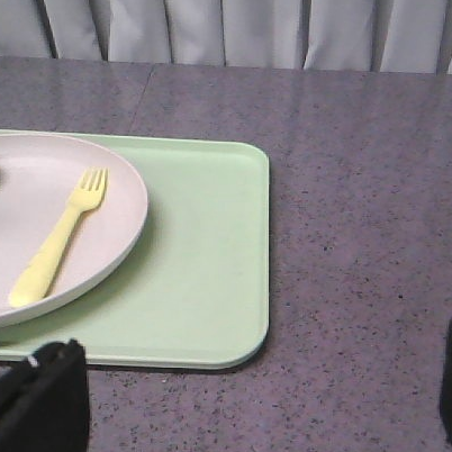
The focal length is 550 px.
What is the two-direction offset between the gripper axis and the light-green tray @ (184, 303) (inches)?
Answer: left 2.0 in, then down 4.4 in
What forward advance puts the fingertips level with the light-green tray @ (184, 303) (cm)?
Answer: about 23.8 cm
